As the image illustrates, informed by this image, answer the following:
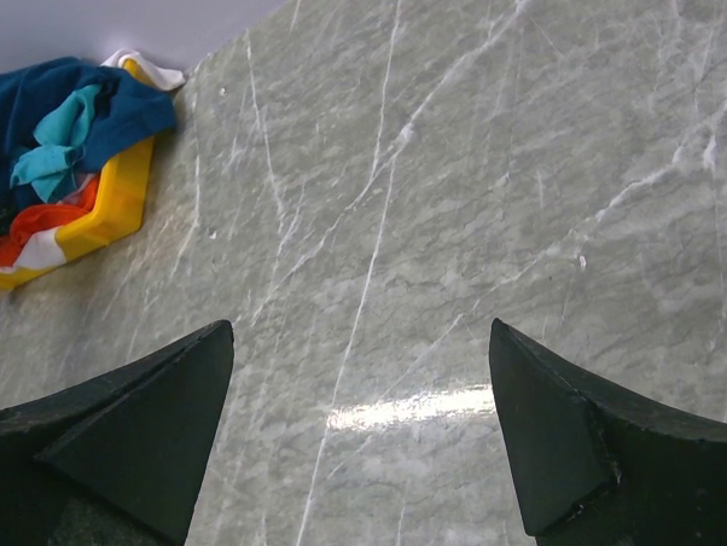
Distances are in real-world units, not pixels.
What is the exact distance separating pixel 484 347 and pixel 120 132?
499 mm

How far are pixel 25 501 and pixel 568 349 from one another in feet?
0.888

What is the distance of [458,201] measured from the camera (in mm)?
350

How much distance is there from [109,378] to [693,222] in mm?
293

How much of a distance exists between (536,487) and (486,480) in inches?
7.67

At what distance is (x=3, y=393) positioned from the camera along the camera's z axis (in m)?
0.663

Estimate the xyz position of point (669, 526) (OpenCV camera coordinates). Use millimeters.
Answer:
(40, 33, 59)

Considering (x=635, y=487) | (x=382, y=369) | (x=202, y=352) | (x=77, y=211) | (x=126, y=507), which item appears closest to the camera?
(x=635, y=487)

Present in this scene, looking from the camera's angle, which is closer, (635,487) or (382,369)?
(635,487)

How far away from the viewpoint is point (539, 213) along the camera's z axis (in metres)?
0.313

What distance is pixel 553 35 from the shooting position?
0.349 metres

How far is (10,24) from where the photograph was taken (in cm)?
60.4

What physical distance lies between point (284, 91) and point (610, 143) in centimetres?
34.5

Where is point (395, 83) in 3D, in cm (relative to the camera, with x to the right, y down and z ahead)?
(2.9, -17.0, 42.5)

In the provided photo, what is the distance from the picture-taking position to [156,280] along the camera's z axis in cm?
53.8

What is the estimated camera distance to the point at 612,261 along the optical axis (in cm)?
27.8

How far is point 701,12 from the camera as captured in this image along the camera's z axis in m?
0.294

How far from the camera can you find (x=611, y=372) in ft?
0.853

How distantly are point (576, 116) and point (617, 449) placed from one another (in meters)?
0.304

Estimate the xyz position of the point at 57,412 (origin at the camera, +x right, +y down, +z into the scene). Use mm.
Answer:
(-51, 23, 79)

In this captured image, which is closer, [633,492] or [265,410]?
[633,492]

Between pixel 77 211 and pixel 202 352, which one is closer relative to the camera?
pixel 202 352

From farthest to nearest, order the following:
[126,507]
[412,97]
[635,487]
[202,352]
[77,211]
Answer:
[77,211] > [412,97] > [202,352] > [126,507] > [635,487]
